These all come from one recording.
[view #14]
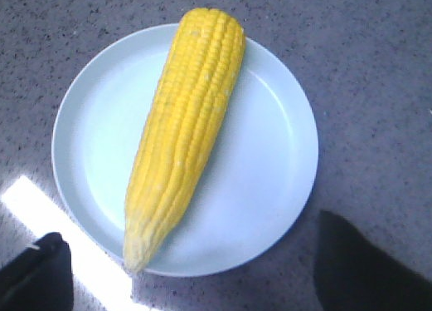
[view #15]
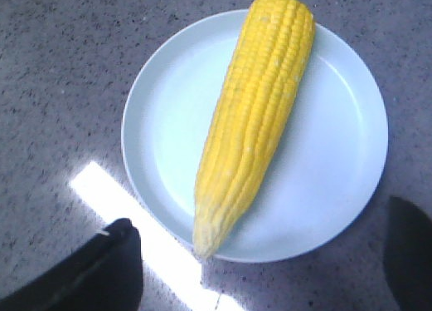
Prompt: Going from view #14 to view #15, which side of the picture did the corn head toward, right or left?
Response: right

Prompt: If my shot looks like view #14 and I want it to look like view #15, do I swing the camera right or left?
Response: left

